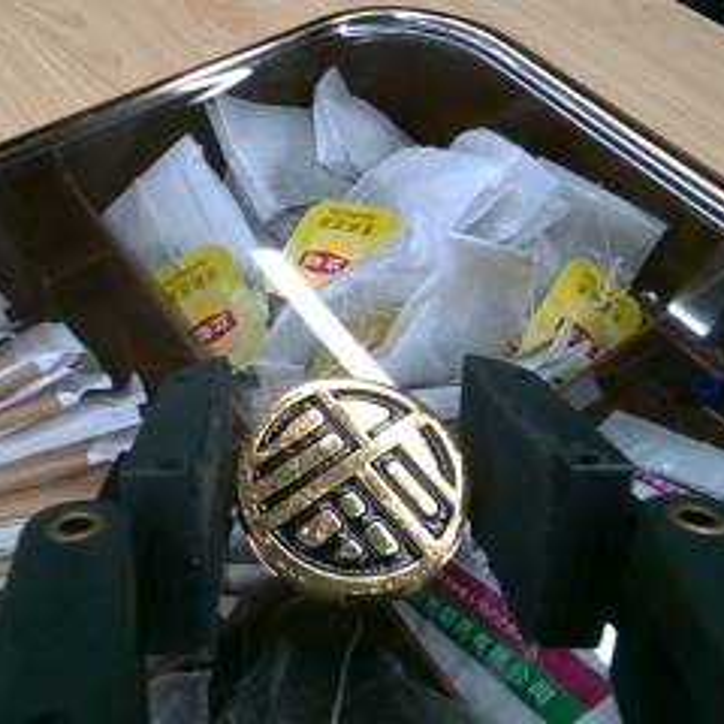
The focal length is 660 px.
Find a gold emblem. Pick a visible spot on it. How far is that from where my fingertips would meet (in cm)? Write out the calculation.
Where the fingertips would meet: pixel (343, 400), depth ~ 11.2 cm
Gold emblem: pixel (351, 481), depth ~ 8.6 cm
Ahead = object depth - fingertip depth = 8.6 - 11.2 = -2.6 cm
Right of the fingertips ~ -0.1 cm
Down from the fingertips ~ 0.9 cm
Total distance = sqrt(ahead**2 + right**2 + down**2) = sqrt((-2.6)**2 + (-0.1)**2 + 0.9**2) = 2.8 cm
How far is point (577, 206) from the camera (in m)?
0.175
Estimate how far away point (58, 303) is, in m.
0.191
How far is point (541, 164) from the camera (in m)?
0.185
